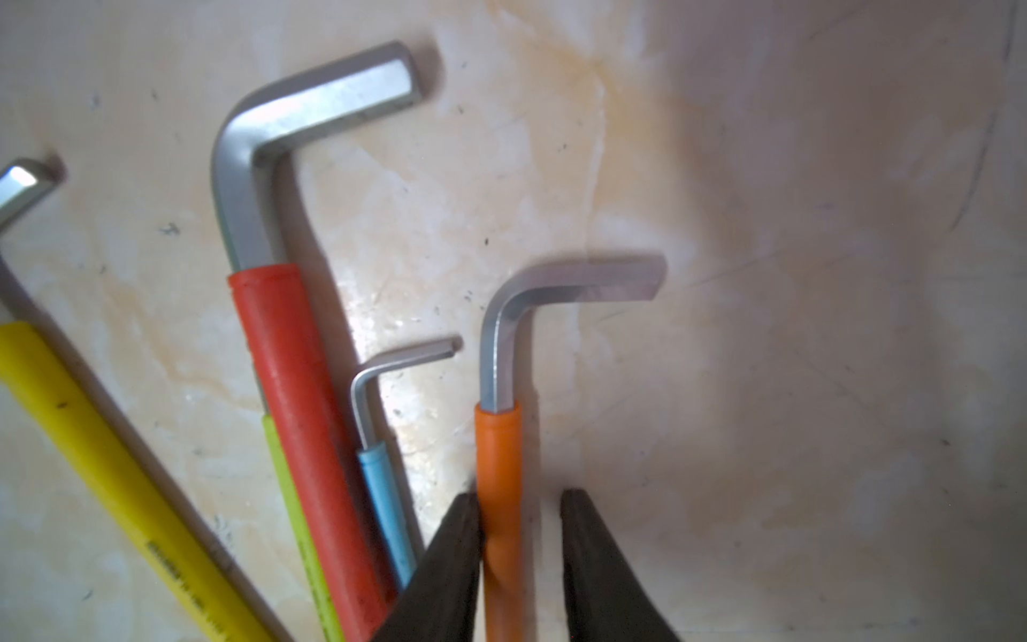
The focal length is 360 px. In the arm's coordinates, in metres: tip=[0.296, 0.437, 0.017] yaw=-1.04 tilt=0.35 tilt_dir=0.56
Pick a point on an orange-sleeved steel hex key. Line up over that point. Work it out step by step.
Orange-sleeved steel hex key: pixel (499, 444)
Going straight down, the gripper lands at: (517, 522)
Error right in the picture ≈ -0.004 m
Error up in the picture ≈ 0.025 m
Picture right, in the arm's axes = (cos(yaw), sin(yaw)) = (cos(-1.04), sin(-1.04)) = (0.506, -0.862)
Picture up, in the arm's axes = (-sin(yaw), cos(yaw)) = (0.862, 0.506)
Move = error right · picture right + error up · picture up = -0.004 · (0.506, -0.862) + 0.025 · (0.862, 0.506) = (0.020, 0.016) m
New position = tip + move = (0.296, 0.437) + (0.020, 0.016) = (0.316, 0.453) m
Distance to move = √(0.020² + 0.016²) = 0.026 m
Lined up already (within 0.02 m)? 0.026 ≥ 0.02, so no
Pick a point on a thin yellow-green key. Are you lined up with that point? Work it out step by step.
Thin yellow-green key: pixel (297, 534)
Going straight down, the gripper lands at: (517, 522)
Error right in the picture ≈ -0.057 m
Error up in the picture ≈ -0.002 m
Picture right, in the arm's axes = (cos(yaw), sin(yaw)) = (cos(-1.04), sin(-1.04)) = (0.506, -0.862)
Picture up, in the arm's axes = (-sin(yaw), cos(yaw)) = (0.862, 0.506)
Move = error right · picture right + error up · picture up = -0.057 · (0.506, -0.862) + (-0.002) · (0.862, 0.506) = (-0.031, 0.048) m
New position = tip + move = (0.296, 0.437) + (-0.031, 0.048) = (0.265, 0.485) m
Distance to move = √((-0.031)² + 0.048²) = 0.057 m
Lined up (within 0.02 m)? 0.057 ≥ 0.02, so no
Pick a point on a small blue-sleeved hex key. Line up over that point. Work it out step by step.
Small blue-sleeved hex key: pixel (383, 495)
Going straight down, the gripper lands at: (517, 522)
Error right in the picture ≈ -0.034 m
Error up in the picture ≈ 0.009 m
Picture right, in the arm's axes = (cos(yaw), sin(yaw)) = (cos(-1.04), sin(-1.04)) = (0.506, -0.862)
Picture up, in the arm's axes = (-sin(yaw), cos(yaw)) = (0.862, 0.506)
Move = error right · picture right + error up · picture up = -0.034 · (0.506, -0.862) + 0.009 · (0.862, 0.506) = (-0.009, 0.034) m
New position = tip + move = (0.296, 0.437) + (-0.009, 0.034) = (0.287, 0.471) m
Distance to move = √((-0.009)² + 0.034²) = 0.035 m
Lined up already (within 0.02 m)? 0.035 ≥ 0.02, so no
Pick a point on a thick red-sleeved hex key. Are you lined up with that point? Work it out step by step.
Thick red-sleeved hex key: pixel (294, 390)
Going straight down, the gripper lands at: (517, 522)
Error right in the picture ≈ -0.052 m
Error up in the picture ≈ 0.036 m
Picture right, in the arm's axes = (cos(yaw), sin(yaw)) = (cos(-1.04), sin(-1.04)) = (0.506, -0.862)
Picture up, in the arm's axes = (-sin(yaw), cos(yaw)) = (0.862, 0.506)
Move = error right · picture right + error up · picture up = -0.052 · (0.506, -0.862) + 0.036 · (0.862, 0.506) = (0.005, 0.063) m
New position = tip + move = (0.296, 0.437) + (0.005, 0.063) = (0.301, 0.500) m
Distance to move = √(0.005² + 0.063²) = 0.063 m
Lined up (within 0.02 m)? 0.063 ≥ 0.02, so no
